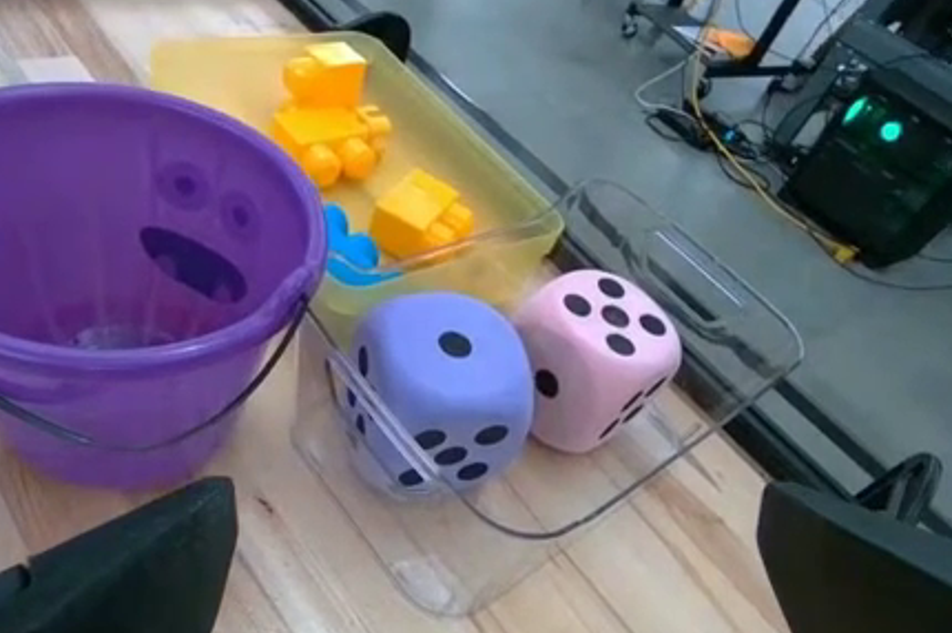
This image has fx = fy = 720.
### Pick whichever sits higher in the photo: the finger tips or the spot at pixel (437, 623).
the finger tips

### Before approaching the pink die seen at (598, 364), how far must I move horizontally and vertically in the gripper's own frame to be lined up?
0.077 m right, then 0.068 m down

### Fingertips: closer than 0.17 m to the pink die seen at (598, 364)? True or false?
false

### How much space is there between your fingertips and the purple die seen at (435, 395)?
0.222 m

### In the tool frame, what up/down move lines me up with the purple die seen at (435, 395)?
0.064 m down

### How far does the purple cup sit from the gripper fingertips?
0.327 m

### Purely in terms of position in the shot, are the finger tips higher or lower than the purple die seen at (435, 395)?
lower

